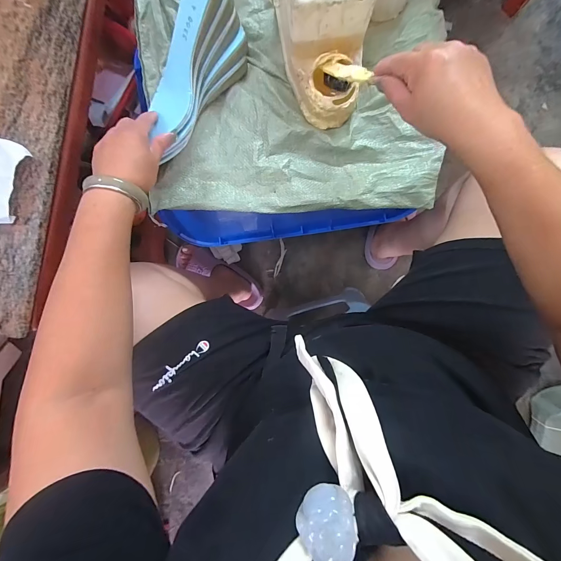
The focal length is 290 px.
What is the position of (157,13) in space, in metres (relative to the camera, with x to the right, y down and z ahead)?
(-0.177, -0.384, 0.389)

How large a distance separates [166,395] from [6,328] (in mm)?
241

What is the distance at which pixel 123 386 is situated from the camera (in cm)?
29.0

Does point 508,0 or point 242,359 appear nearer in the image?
point 242,359

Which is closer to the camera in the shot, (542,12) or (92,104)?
(92,104)

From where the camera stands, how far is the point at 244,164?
1.405ft

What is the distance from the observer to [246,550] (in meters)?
0.164

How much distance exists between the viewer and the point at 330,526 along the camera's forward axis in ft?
0.528

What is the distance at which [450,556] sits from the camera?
0.468 feet

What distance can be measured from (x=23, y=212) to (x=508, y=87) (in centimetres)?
117.2

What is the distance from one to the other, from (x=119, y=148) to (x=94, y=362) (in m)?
0.247

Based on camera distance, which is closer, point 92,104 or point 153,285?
point 153,285

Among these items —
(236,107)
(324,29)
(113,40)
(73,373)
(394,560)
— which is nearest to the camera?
(394,560)

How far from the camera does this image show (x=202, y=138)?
1.422 ft

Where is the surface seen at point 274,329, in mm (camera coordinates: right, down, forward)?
(-9, 71, 434)

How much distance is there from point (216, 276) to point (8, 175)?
41.6 cm

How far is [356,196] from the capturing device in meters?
0.413

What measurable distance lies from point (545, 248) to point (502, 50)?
96.4cm

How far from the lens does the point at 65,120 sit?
0.380 m

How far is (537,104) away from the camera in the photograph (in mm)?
816

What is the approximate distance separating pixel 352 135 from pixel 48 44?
0.426 m

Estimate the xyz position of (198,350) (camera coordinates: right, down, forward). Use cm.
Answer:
(-11.3, 9.6, 40.5)

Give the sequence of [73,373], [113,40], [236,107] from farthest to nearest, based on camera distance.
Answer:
[113,40]
[236,107]
[73,373]
